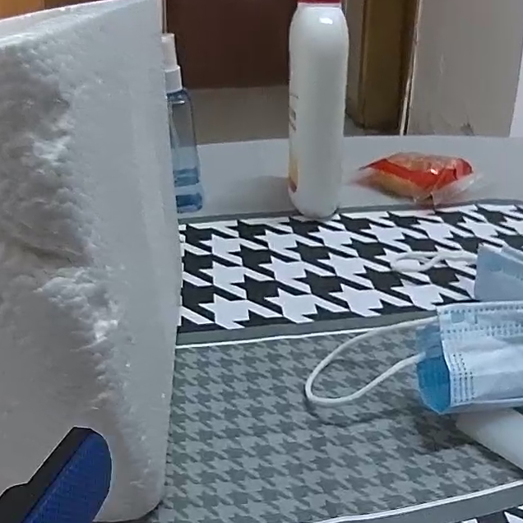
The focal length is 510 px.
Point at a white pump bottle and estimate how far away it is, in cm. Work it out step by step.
Position in the image: (316, 105)
Opposite edges: (288, 72), (347, 71)
Apparent size = sqrt((347 - 288)**2 + (72 - 71)**2) = 59 px
Actual size ~ 3.7 cm
Distance = focal length * actual size / apparent size = 510 * 3.7 / 59 = 32.0 cm
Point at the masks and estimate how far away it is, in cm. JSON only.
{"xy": [511, 353], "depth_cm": 19.6}
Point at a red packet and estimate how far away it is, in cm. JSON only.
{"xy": [416, 172], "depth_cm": 37.8}
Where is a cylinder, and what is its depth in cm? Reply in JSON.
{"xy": [494, 435], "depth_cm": 19.3}
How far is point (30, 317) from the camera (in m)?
0.10
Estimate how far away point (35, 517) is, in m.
0.07
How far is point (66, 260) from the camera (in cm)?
10.4
